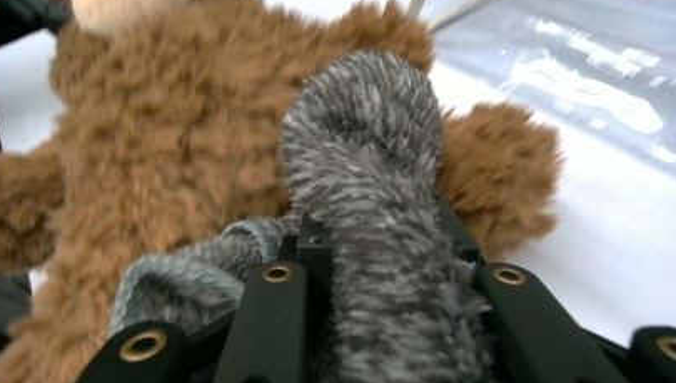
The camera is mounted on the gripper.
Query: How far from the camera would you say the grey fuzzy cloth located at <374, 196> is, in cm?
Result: approximately 7.7 cm
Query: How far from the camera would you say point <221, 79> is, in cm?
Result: approximately 15.9 cm
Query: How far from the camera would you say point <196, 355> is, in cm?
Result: approximately 6.5 cm
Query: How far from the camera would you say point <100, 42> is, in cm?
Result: approximately 17.6 cm
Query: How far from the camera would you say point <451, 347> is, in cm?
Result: approximately 5.6 cm
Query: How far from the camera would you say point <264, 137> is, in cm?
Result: approximately 15.1 cm
